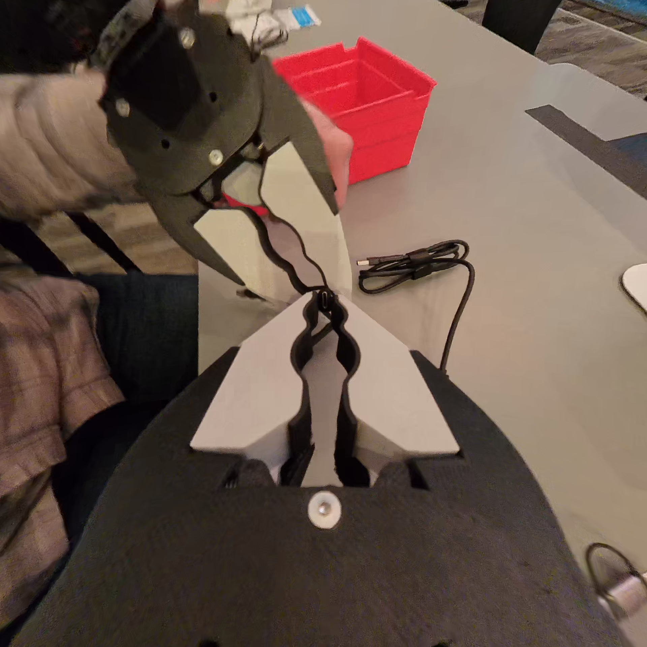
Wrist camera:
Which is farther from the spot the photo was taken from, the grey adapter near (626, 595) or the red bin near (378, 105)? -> The red bin is the more distant one.
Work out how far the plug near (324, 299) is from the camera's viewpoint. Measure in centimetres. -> Approximately 14.4 centimetres.
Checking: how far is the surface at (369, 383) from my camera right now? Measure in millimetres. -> 81 millimetres.
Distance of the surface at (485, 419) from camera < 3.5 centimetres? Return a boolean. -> false
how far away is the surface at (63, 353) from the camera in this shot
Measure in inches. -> The surface at (63, 353) sits about 11.3 inches away.
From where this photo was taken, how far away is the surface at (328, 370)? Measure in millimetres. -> 269 millimetres from the camera.
